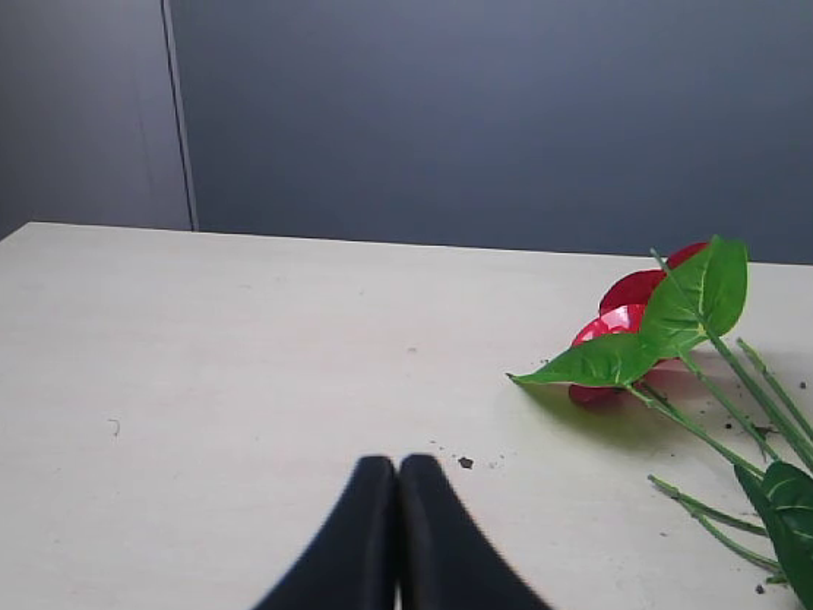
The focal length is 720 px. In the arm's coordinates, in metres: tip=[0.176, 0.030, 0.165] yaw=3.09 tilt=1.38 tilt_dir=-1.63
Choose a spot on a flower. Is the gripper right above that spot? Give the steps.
Flower: at (630, 313)
Going straight down, the gripper lands: below the image
Error right in the image ≈ 0.164 m
Error up in the image ≈ 0.325 m
Image right, in the arm's axes = (cos(yaw), sin(yaw)) = (cos(3.09), sin(3.09)) = (-0.999, 0.052)
Image up, in the arm's axes = (-sin(yaw), cos(yaw)) = (-0.052, -0.999)
Move = error right * image right + error up * image up = 0.164 * (-0.999, 0.052) + 0.325 * (-0.052, -0.999) = (-0.181, -0.316) m
Target = tip + move = (0.176, 0.030) + (-0.181, -0.316) = (-0.005, -0.286) m
Length of the move = sqrt((-0.181)^2 + (-0.316)^2) = 0.364 m
Lined up (within 0.02 m)? 0.364 >= 0.02, so no
